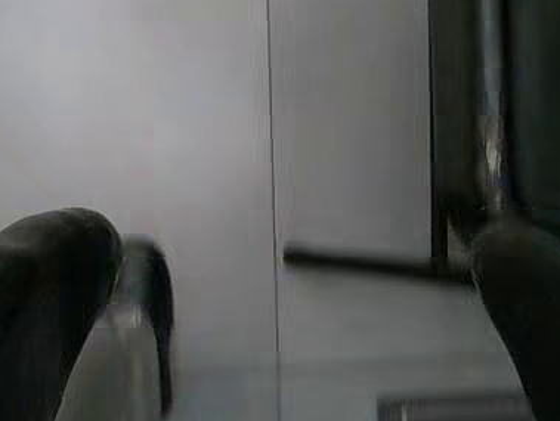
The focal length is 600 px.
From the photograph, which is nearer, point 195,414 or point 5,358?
point 5,358

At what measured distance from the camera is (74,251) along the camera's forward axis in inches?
3.35

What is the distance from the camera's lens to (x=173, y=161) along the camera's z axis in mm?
633

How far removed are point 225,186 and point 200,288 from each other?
0.113 meters

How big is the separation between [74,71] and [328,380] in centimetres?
43.3

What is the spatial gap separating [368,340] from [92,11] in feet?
1.529

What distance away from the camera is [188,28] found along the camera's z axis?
629 mm

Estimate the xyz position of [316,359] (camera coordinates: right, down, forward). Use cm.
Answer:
(3.9, 16.3, 66.6)

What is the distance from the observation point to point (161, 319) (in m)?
0.615

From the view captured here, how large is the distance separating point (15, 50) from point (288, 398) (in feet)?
1.559

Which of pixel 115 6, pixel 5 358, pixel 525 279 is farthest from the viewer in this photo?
pixel 115 6

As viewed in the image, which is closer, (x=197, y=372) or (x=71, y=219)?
(x=71, y=219)

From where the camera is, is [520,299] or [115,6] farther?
[115,6]

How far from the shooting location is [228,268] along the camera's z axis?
0.647 meters

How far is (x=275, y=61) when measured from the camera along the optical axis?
643 millimetres

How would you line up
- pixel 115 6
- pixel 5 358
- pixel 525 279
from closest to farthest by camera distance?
1. pixel 5 358
2. pixel 525 279
3. pixel 115 6

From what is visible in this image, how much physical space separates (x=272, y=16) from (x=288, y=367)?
0.382m

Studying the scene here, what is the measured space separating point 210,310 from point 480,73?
1.445ft

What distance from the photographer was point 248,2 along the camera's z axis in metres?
0.636

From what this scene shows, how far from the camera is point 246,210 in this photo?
0.646 metres

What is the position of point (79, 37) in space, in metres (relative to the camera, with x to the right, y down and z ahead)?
(-0.214, -0.184, 0.614)

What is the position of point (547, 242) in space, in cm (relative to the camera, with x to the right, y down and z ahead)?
(4.0, 0.5, 9.1)

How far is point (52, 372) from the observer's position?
0.081 meters
